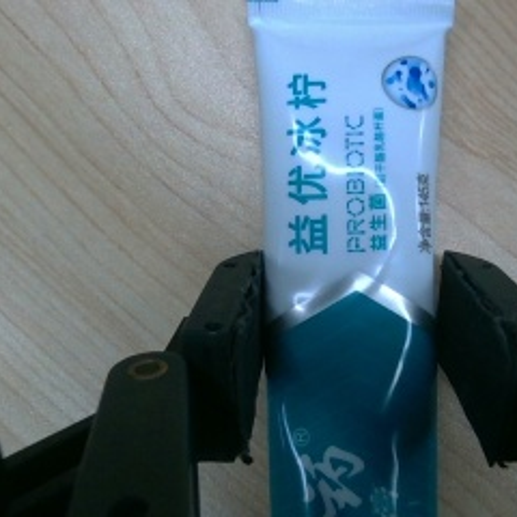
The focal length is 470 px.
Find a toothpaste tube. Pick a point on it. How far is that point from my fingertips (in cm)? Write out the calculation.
Where the fingertips would meet: pixel (350, 285), depth: about 11.2 cm
Toothpaste tube: pixel (350, 52), depth: about 8.5 cm
Ahead = object depth - fingertip depth = 8.5 - 11.2 = -2.7 cm
Right of the fingertips: about -0.2 cm
Down from the fingertips: about -4.4 cm
Distance = sqrt(ahead^2 + right^2 + down^2) = sqrt((-2.7)^2 + (-0.2)^2 + (-4.4)^2) = 5.2 cm
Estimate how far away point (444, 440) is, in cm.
11.0
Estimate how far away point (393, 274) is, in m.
0.082
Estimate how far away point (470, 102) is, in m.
0.112
